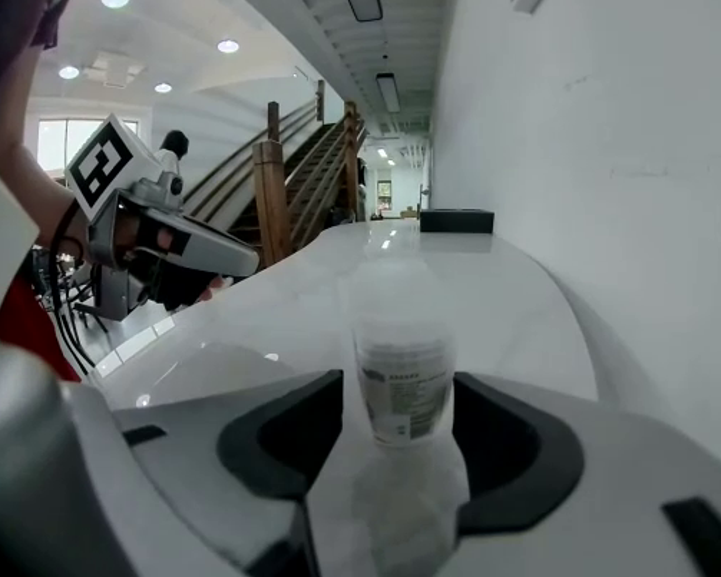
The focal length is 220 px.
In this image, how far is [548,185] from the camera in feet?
0.904

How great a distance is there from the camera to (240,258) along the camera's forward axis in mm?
170

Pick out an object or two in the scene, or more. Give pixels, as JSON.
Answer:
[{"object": "cotton swab container", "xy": [403, 352]}]

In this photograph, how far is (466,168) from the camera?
89.1 cm

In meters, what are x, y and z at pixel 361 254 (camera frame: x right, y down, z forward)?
(0.002, -0.075, 0.469)

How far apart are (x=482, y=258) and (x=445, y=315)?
23.8 centimetres

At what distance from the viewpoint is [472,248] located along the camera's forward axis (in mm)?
454

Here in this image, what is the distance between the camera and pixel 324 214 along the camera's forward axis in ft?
8.170

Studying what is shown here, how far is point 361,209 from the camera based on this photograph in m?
3.346

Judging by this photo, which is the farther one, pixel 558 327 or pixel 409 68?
pixel 409 68

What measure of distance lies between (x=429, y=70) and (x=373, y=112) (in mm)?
1527

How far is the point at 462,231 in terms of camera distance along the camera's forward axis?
62.7cm

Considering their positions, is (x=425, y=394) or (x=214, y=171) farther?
(x=214, y=171)

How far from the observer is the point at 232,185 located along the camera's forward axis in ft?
8.046

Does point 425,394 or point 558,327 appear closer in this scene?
point 425,394

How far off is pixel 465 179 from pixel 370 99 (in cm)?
303.2

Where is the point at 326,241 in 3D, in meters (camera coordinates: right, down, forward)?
(-0.104, -0.139, 0.634)

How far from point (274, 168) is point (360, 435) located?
5.107 ft
